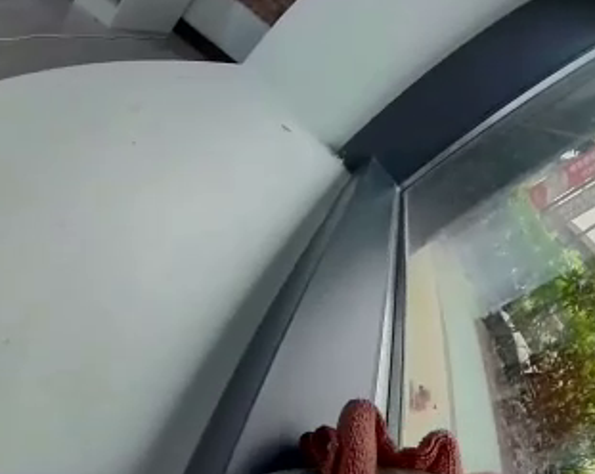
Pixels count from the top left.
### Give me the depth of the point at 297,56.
Roughly 50.9 cm

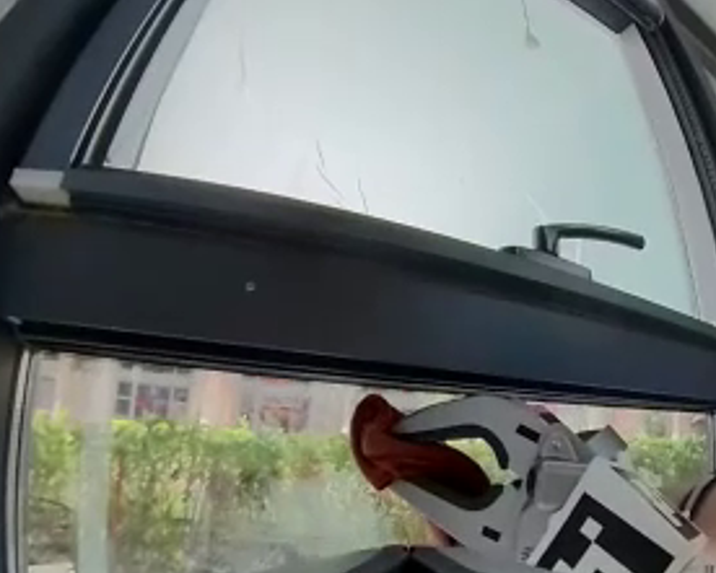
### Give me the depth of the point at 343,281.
Roughly 25.1 cm

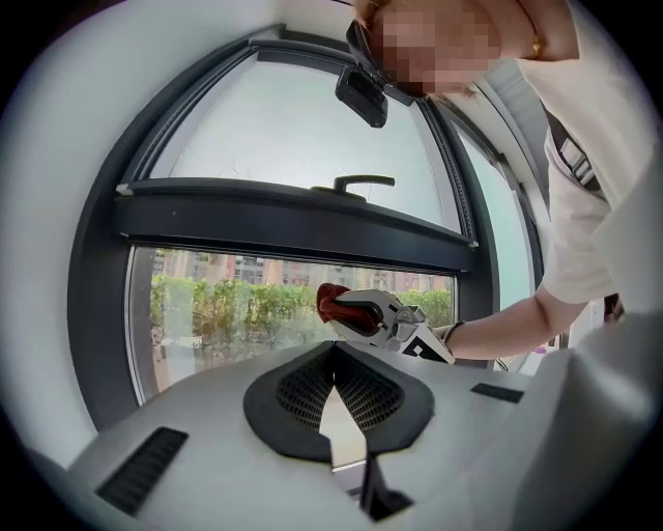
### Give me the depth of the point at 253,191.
Roughly 19.9 cm

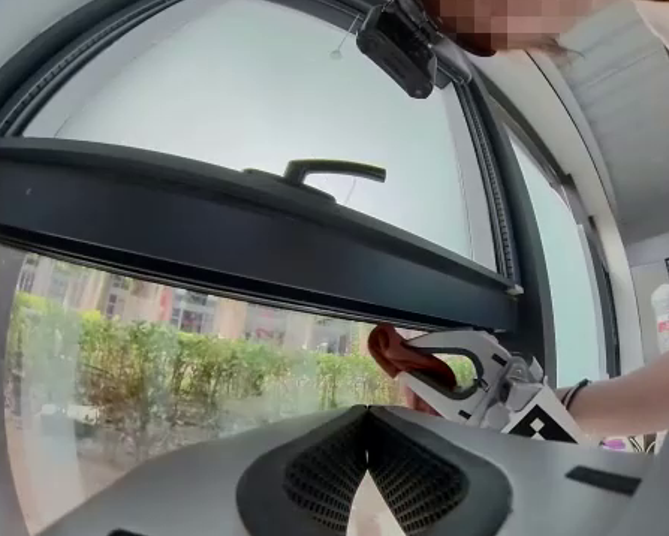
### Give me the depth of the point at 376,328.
Roughly 24.5 cm

